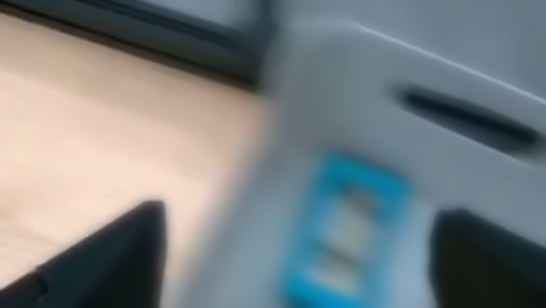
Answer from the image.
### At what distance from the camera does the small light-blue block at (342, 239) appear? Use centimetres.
22.3 centimetres

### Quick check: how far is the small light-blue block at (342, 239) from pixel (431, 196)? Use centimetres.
4.5 centimetres

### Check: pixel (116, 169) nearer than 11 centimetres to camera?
nope

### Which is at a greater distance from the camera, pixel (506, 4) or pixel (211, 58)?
pixel (506, 4)

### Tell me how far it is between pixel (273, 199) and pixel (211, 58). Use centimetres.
7.4 centimetres

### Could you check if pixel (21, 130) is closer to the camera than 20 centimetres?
nope

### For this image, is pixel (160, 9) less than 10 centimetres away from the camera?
nope

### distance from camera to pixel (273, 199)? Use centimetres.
24.2 centimetres

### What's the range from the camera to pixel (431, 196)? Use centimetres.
23.8 centimetres

